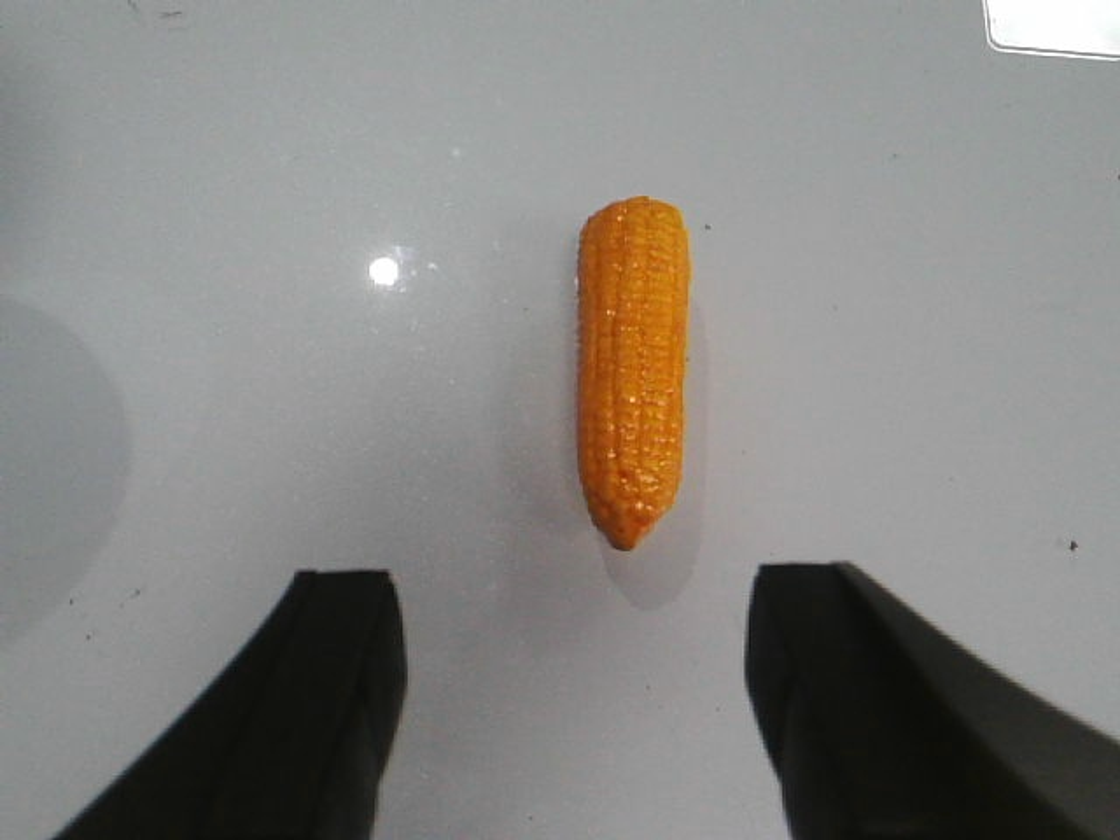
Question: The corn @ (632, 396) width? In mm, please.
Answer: 39 mm

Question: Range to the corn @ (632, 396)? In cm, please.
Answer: 30.1 cm

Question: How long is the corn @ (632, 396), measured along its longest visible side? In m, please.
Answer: 0.132 m

